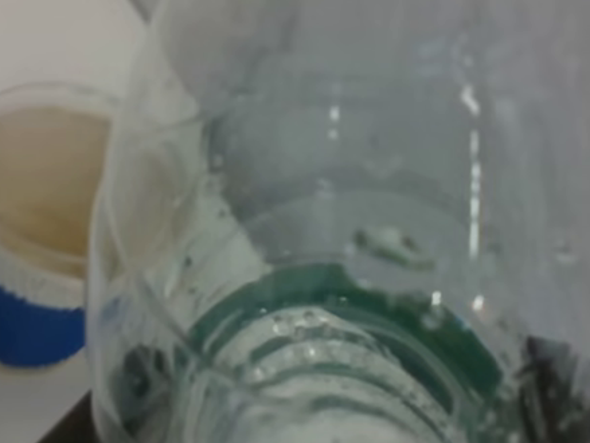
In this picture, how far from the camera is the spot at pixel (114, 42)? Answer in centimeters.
Roughly 48.1 cm.
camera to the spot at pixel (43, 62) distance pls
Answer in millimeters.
Roughly 445 mm.
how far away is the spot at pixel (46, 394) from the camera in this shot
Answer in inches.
Roughly 13.0 in.
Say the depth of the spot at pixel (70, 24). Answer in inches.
Roughly 18.6 in.
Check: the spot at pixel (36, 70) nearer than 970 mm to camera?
Yes.
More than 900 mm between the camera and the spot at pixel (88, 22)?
No.
